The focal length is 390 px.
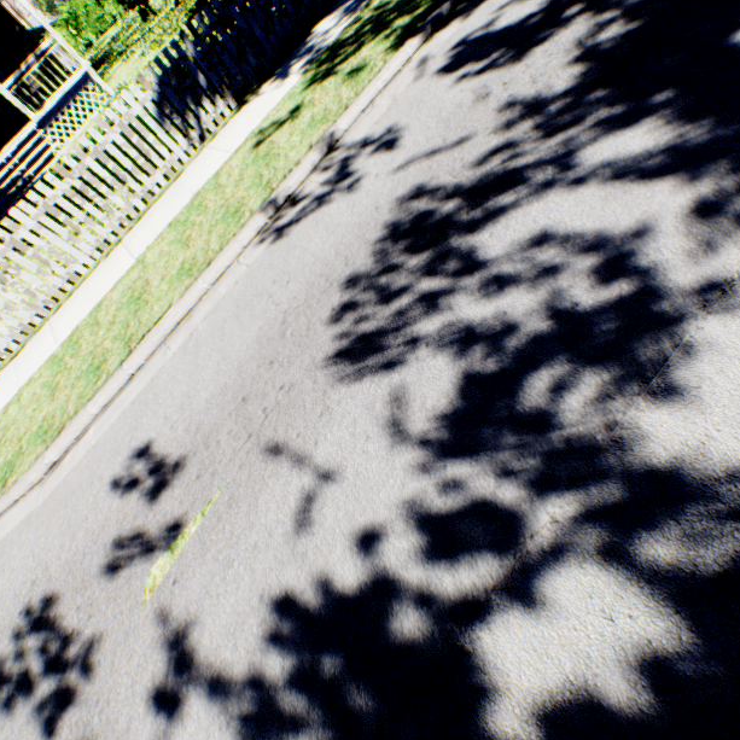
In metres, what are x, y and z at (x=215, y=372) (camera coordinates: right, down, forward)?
(-1.58, 0.03, 3.94)

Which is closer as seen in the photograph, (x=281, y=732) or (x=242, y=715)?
(x=281, y=732)

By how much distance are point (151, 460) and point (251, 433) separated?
49.7 inches

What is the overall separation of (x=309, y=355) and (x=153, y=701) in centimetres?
267

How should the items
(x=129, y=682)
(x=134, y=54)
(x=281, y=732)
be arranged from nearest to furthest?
1. (x=281, y=732)
2. (x=129, y=682)
3. (x=134, y=54)

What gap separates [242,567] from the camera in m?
2.73

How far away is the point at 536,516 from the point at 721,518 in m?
0.76

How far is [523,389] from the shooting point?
2381 millimetres

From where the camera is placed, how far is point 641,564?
5.75 feet

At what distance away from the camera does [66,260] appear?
261 inches

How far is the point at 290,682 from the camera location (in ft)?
7.29

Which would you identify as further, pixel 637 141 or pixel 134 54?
pixel 134 54

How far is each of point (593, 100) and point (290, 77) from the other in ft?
17.4

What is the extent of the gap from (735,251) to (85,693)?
525 cm

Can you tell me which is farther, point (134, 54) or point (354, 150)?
point (134, 54)

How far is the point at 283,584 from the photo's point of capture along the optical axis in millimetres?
2525

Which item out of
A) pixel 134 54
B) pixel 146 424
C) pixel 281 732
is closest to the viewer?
pixel 281 732

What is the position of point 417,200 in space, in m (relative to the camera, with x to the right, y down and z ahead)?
(0.45, -1.61, 3.70)

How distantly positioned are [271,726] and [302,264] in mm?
3679

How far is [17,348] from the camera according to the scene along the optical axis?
6.65 metres

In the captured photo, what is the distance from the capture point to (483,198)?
3.30 metres

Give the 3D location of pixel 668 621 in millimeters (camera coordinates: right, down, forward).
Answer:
(1273, 1073, 1628)

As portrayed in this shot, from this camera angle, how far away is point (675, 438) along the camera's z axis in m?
1.91
